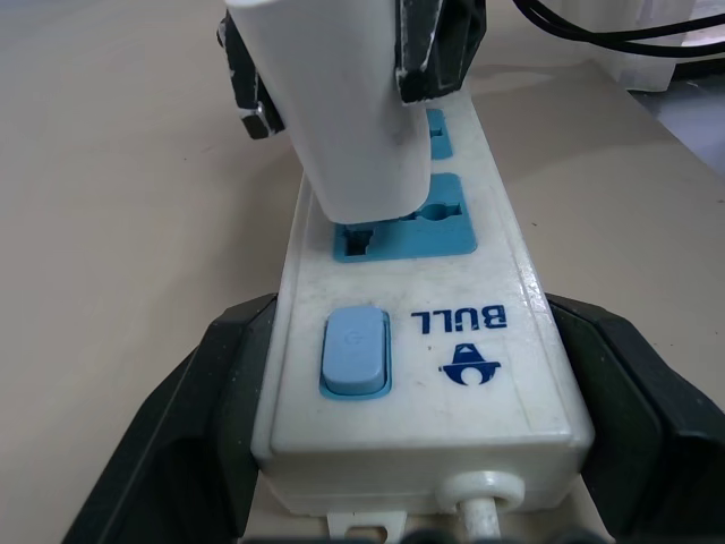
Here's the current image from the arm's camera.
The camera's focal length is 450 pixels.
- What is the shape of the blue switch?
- A rounded rectangle.
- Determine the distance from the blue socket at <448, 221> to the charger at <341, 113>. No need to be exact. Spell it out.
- forty-six millimetres
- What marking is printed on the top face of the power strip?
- The word "BULL" and a small emblem are printed in dark blue and appear upside down.
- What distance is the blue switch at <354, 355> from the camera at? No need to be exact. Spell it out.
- eighty-one millimetres
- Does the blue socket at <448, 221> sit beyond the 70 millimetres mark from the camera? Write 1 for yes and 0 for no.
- 1
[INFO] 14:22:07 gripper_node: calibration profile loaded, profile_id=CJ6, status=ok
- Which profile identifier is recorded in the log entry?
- The recorded profile identifier is CJ6.
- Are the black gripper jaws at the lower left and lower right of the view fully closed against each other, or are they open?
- The jaws are open, with the white power strip between them.
